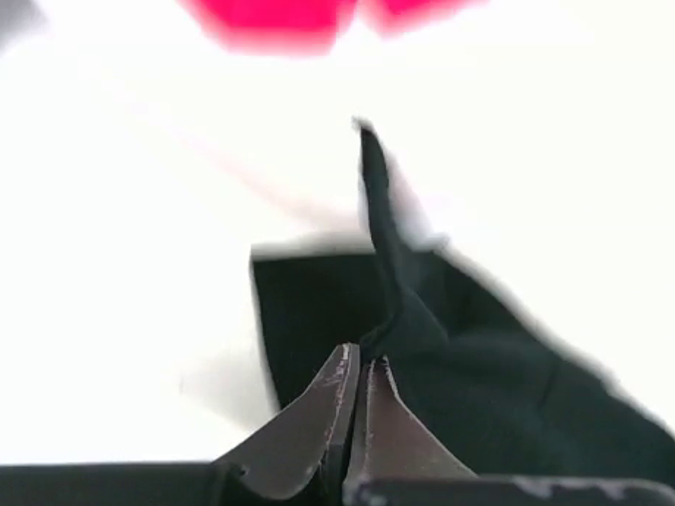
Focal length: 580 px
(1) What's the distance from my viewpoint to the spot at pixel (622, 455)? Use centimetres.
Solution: About 43.4cm
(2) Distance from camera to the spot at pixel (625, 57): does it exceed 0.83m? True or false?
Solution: False
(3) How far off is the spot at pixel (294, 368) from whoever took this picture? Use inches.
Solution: About 15.0in
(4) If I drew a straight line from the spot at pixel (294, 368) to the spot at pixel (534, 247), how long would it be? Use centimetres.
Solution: About 21.1cm
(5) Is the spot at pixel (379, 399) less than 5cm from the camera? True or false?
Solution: False
